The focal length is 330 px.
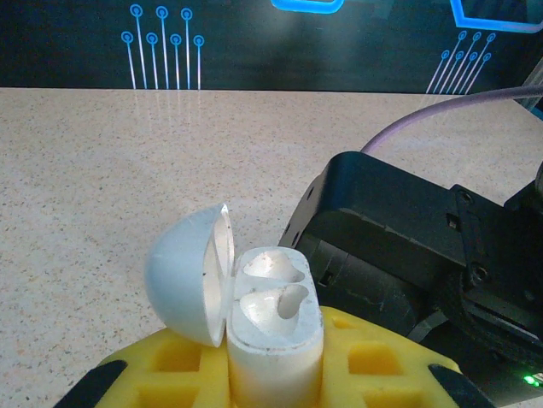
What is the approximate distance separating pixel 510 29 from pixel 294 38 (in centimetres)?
46.6

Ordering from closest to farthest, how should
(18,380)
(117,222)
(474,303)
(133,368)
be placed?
1. (133,368)
2. (474,303)
3. (18,380)
4. (117,222)

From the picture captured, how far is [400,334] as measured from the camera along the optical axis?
0.124 meters

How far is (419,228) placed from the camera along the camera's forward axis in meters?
0.110

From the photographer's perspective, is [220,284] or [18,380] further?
[18,380]

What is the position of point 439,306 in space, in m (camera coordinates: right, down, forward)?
(0.059, 0.036, 0.115)

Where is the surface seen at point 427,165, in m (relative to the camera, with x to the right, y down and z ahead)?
(0.256, -0.063, 0.544)

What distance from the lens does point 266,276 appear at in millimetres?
89

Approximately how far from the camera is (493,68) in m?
0.737

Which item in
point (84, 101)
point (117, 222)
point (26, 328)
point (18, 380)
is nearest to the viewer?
point (18, 380)

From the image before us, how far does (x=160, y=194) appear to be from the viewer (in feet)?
1.358

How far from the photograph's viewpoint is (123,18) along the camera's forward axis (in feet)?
1.645

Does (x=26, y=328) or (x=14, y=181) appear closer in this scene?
(x=26, y=328)

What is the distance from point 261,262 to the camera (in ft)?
0.297

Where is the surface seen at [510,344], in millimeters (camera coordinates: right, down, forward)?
(80, 47, 110)

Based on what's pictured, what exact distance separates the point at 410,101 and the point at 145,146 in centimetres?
54.3

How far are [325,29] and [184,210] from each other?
1.380ft

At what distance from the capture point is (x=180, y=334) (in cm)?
6.6

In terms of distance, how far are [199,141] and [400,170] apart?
41.1 centimetres

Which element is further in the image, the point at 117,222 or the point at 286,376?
the point at 117,222

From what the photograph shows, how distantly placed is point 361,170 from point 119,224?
0.328m

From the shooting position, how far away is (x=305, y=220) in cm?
12.1

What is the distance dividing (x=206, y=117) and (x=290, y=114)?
14.9cm
